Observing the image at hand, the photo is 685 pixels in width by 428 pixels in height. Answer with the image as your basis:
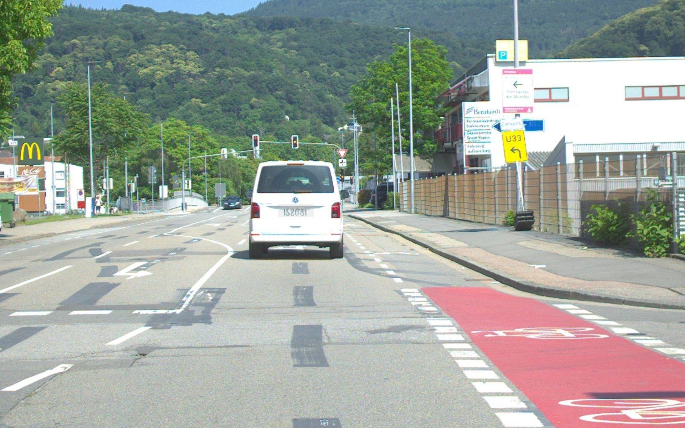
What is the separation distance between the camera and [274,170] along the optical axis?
27243mm

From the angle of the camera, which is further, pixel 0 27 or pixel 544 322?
pixel 0 27

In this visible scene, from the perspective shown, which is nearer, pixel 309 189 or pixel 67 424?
pixel 67 424

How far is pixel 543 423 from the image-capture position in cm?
857

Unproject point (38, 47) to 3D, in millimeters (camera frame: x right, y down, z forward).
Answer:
(-8184, -4450, 37686)

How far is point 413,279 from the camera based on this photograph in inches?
869

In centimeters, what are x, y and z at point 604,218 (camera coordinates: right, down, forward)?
(512, 9, 2727)

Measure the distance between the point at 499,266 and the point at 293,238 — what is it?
491 cm

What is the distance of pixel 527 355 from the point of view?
40.1 ft

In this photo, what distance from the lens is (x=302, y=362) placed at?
11.9 meters

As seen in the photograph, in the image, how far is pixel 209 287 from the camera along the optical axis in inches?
804

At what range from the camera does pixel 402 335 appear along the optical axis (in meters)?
13.7

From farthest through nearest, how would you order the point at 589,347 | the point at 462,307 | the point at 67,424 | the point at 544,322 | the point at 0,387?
the point at 462,307 → the point at 544,322 → the point at 589,347 → the point at 0,387 → the point at 67,424

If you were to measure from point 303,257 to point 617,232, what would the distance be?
6363mm

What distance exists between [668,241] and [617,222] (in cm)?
343

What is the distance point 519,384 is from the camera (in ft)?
33.9

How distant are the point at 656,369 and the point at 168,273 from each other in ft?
44.2

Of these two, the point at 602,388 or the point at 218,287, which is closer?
the point at 602,388

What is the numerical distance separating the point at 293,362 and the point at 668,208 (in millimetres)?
13100

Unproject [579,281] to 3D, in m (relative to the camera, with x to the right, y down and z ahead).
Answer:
(3.34, 0.94, 19.73)

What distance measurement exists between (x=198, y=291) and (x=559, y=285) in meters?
5.02

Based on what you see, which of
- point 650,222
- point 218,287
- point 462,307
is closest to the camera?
point 462,307

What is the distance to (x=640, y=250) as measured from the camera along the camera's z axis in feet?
82.3
